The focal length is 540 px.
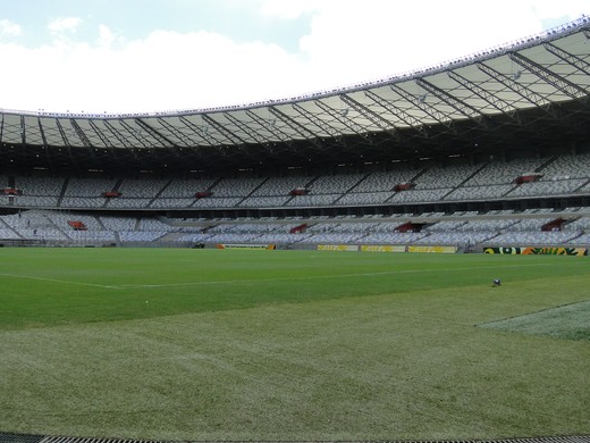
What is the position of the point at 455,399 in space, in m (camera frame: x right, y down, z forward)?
(1.59, 1.76, 5.45)

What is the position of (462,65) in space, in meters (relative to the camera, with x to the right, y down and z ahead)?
(14.30, -13.35, 47.13)

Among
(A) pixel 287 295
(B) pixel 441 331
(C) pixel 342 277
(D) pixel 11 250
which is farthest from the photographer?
(D) pixel 11 250

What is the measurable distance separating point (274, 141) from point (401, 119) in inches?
835

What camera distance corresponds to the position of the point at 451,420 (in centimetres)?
485

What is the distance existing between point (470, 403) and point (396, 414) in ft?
2.73

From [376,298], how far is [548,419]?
9597 mm

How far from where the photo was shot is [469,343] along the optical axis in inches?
323

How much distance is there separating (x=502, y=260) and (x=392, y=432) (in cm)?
3901

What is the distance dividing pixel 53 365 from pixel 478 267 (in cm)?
2765

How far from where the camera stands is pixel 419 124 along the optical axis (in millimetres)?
67208

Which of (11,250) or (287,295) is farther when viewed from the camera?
(11,250)

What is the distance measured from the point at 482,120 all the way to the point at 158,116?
39443 millimetres

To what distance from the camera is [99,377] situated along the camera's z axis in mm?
5896

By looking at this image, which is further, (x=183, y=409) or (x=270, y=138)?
(x=270, y=138)

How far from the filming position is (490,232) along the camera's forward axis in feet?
219

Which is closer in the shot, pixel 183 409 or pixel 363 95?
pixel 183 409

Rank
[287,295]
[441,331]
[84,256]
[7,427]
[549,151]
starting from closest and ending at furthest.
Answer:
[7,427]
[441,331]
[287,295]
[84,256]
[549,151]

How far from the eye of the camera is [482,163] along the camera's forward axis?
80.0m

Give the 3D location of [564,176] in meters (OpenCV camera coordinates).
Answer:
(33.05, -5.50, 68.10)

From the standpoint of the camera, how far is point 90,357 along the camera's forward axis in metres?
6.90

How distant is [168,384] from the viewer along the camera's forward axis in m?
5.73

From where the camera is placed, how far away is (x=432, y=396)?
552 cm
